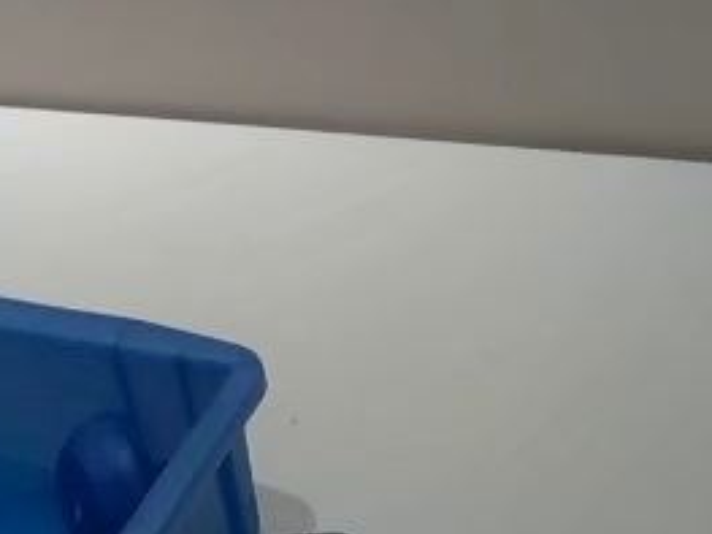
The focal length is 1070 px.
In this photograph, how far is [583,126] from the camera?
0.548 meters

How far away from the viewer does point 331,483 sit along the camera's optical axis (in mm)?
376

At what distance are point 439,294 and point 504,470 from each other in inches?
4.19

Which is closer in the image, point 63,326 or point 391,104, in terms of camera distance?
point 63,326

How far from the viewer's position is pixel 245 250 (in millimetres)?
500

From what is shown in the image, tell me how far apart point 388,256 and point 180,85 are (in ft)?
0.642

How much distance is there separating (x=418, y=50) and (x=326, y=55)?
0.051 meters

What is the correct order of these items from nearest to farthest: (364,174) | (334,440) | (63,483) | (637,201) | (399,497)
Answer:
(63,483)
(399,497)
(334,440)
(637,201)
(364,174)

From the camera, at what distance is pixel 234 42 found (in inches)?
22.93

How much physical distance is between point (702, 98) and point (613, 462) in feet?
0.720

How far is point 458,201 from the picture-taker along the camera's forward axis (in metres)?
0.519

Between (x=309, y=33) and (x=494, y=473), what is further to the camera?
(x=309, y=33)

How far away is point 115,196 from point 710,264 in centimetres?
29.2

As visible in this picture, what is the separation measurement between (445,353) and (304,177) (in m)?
0.158

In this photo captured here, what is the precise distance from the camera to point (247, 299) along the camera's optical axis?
47.0 cm

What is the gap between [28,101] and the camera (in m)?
0.652

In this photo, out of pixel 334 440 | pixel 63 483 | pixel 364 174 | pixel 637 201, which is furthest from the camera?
pixel 364 174

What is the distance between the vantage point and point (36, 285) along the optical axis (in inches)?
19.36

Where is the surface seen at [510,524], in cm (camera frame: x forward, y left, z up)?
(35.6, -5.0, -8.5)

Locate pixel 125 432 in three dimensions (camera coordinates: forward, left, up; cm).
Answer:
(33.6, 7.4, -5.3)

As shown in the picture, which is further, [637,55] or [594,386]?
[637,55]

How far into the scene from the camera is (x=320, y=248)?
0.497 metres

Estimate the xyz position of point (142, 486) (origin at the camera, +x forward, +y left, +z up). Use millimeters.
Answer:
(324, 66, -68)
